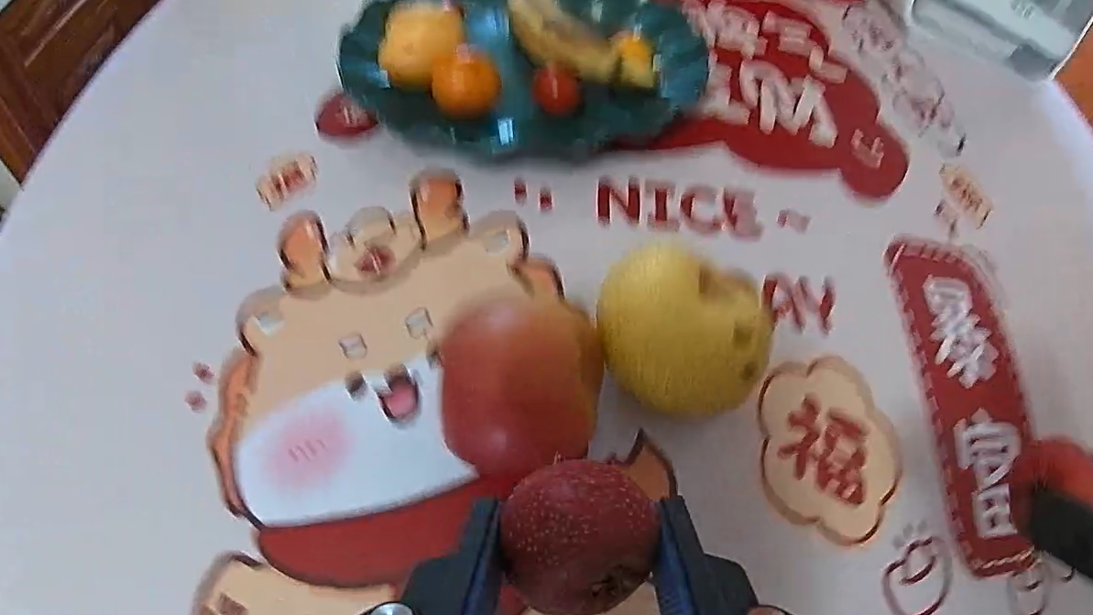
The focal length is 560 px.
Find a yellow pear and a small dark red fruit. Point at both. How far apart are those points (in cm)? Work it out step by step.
Yellow pear: at (681, 338), depth: about 19.6 cm
Small dark red fruit: at (578, 540), depth: about 10.1 cm
Difference across the image: about 5.7 cm
Depth difference = 19.6 - 10.1 = 9.5 cm
Total distance = sqrt(difference across the image^2 + depth difference^2) = sqrt(5.7^2 + 9.5^2) = 11.1 cm
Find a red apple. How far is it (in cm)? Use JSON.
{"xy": [519, 393], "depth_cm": 17.9}
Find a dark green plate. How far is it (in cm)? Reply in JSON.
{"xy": [665, 104], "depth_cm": 29.7}
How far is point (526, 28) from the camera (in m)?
0.294
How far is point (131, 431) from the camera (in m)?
0.212
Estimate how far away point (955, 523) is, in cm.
23.2
